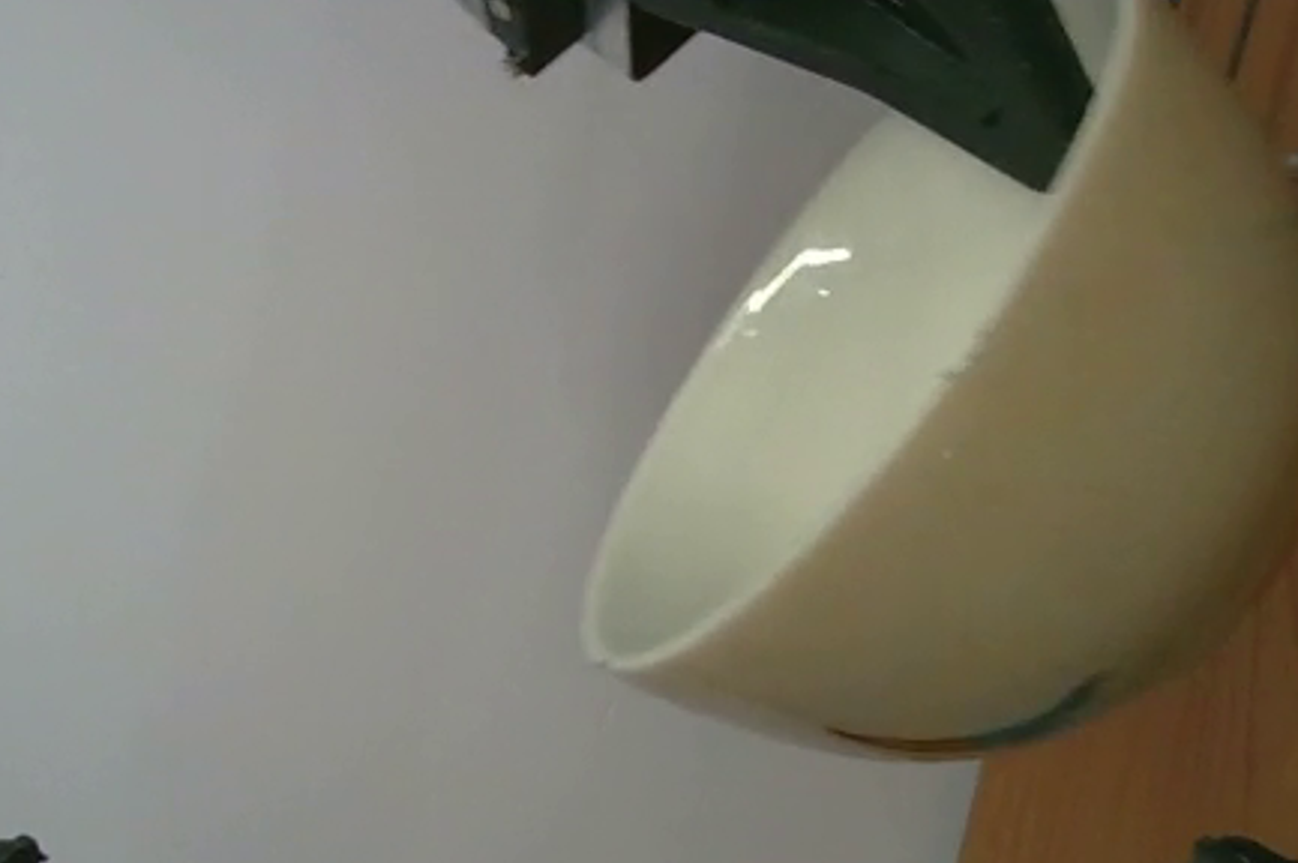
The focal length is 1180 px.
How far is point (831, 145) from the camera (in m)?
0.588
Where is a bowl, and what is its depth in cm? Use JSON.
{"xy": [969, 474], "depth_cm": 11.4}
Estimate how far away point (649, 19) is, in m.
0.235
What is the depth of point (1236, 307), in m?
0.121
